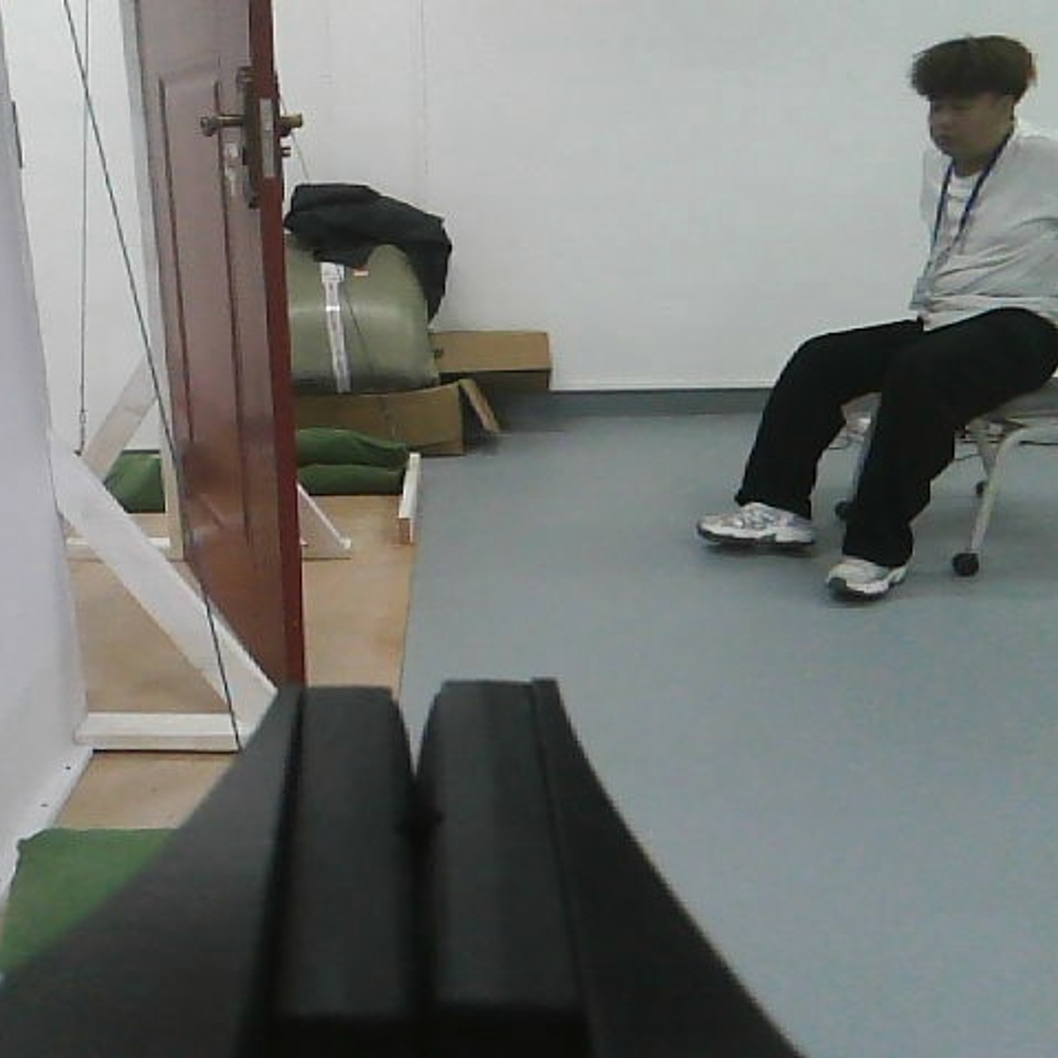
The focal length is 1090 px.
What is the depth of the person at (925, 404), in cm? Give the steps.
Real size ≈ 114.1 cm
Edge pixels: (835, 597), (1052, 134)
Apparent size = √((1052 - 835)² + (597 - 134)²) = 511 px
Distance = focal length · real size / apparent size = 1090 · 114.1 / 511 = 243.4 cm
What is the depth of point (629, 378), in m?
4.285
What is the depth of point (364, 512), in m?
3.189
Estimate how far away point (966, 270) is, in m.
2.576
